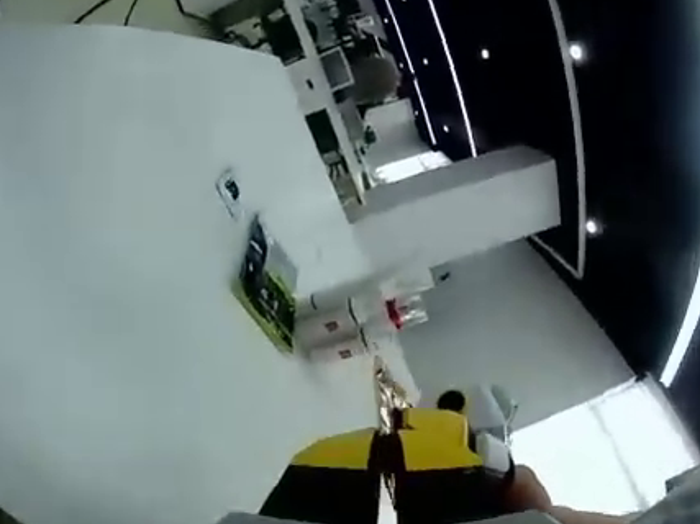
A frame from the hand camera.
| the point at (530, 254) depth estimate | 3680 millimetres. |
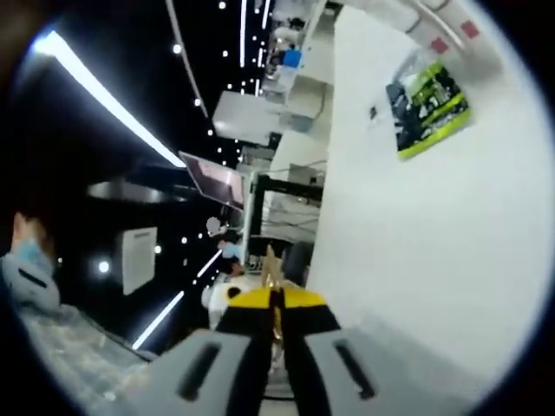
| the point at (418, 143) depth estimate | 148 millimetres. |
